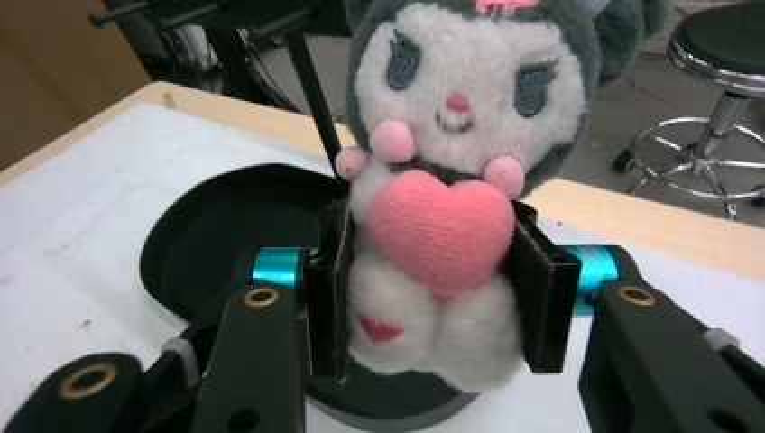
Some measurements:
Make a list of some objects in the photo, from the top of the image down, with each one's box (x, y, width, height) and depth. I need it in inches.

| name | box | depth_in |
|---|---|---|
| black stool | [613, 0, 152, 220] | 30.4 |
| black tray | [141, 164, 335, 267] | 13.3 |

